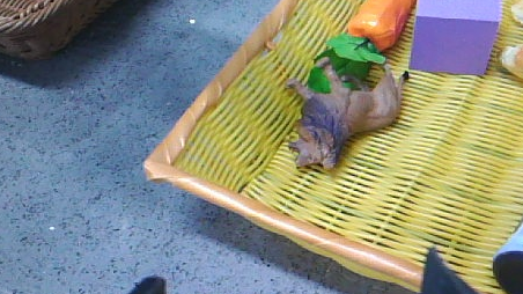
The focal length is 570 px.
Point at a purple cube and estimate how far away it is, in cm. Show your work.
Pixel: (457, 15)
Edges: (415, 14), (499, 24)
Size in the image = sqrt((499 - 415)**2 + (24 - 14)**2) = 85 px
Real size ~ 6.0 cm
Distance = focal length * real size / size in the image = 570 * 6.0 / 85 = 40.2 cm
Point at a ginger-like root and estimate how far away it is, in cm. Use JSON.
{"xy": [344, 112], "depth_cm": 39.3}
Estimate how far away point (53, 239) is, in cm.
37.2
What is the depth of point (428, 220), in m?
0.37
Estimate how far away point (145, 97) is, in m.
0.46
